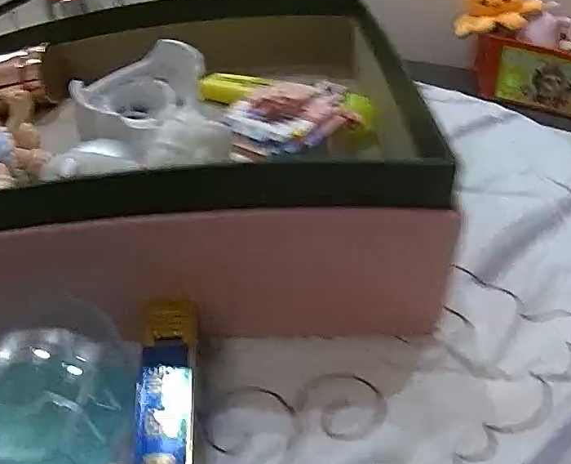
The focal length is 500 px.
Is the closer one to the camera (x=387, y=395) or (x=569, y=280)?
(x=387, y=395)

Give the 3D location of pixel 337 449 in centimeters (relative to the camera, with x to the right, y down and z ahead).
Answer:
(1.4, 5.4, 11.9)

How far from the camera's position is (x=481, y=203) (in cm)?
20.0

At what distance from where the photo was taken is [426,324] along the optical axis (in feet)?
0.476

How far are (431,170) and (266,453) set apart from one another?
8.1 cm

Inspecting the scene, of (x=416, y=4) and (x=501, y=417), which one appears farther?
(x=416, y=4)

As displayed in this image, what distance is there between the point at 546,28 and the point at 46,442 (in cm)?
115.8

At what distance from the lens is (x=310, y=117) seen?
199 mm

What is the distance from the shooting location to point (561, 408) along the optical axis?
12.4cm

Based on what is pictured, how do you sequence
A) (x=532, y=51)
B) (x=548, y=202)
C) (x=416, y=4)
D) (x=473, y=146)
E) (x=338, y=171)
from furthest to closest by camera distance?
(x=416, y=4), (x=532, y=51), (x=473, y=146), (x=548, y=202), (x=338, y=171)

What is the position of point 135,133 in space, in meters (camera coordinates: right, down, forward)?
(-0.053, -0.037, 0.174)

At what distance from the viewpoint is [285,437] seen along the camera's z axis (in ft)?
0.403

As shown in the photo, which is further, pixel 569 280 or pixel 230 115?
pixel 230 115

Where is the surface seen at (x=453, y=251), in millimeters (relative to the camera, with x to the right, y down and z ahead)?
(44, 4, 128)

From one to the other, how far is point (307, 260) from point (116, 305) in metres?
0.057

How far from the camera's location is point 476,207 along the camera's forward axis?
0.198 meters

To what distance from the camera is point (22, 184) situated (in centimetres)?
11.9

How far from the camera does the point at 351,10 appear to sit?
0.973ft

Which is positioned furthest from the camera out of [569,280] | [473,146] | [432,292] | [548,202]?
[473,146]

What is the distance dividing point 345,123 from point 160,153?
0.296 ft

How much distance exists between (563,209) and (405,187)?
0.401 feet

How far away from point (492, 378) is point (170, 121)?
122 mm

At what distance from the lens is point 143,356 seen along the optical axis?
0.124 metres
